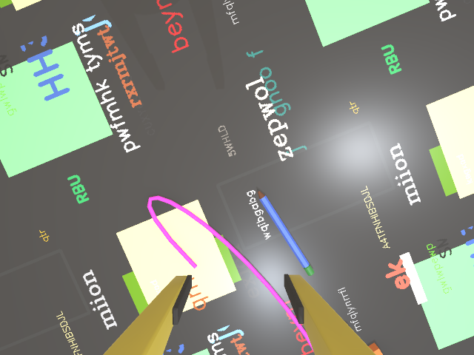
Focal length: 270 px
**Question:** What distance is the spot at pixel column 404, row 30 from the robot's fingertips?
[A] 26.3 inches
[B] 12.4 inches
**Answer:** B

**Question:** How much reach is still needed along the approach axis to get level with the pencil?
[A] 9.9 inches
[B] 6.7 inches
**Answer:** B

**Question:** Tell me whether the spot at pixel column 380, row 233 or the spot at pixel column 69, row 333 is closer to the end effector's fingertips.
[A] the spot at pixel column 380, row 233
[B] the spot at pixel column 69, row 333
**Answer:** A

